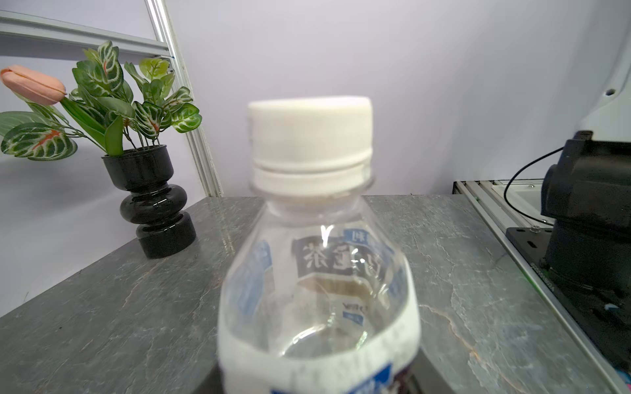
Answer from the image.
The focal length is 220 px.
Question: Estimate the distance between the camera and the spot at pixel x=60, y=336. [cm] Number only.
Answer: 27.4

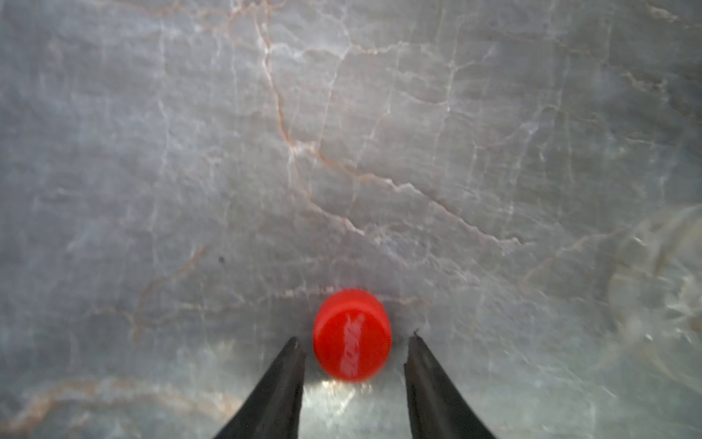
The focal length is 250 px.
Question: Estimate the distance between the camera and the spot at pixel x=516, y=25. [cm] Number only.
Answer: 9.3

